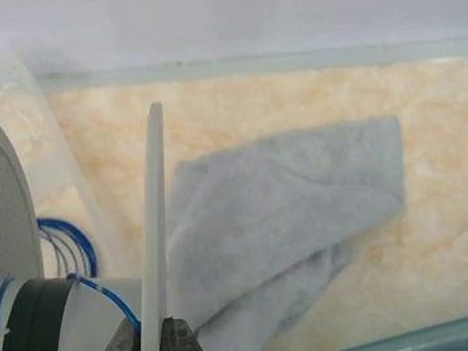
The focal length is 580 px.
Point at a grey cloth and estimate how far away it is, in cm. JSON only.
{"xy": [274, 198], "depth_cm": 46.4}
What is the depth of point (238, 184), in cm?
46.8
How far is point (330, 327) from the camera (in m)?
0.45
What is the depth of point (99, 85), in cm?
59.0
